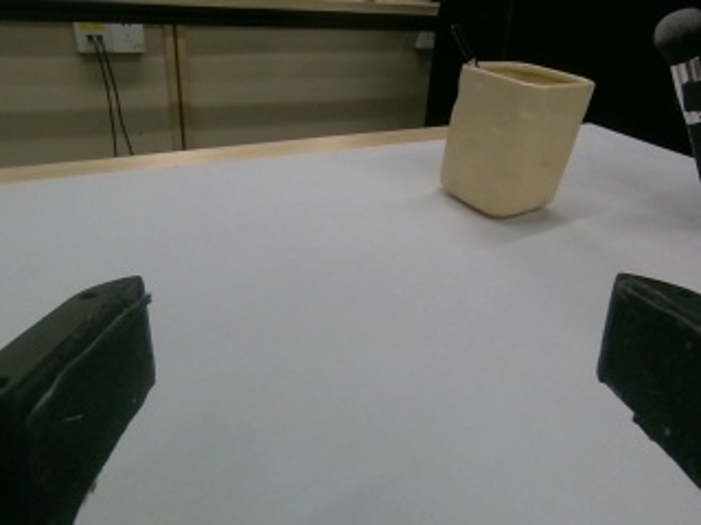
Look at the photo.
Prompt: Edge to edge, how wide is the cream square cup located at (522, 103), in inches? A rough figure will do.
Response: 4 in

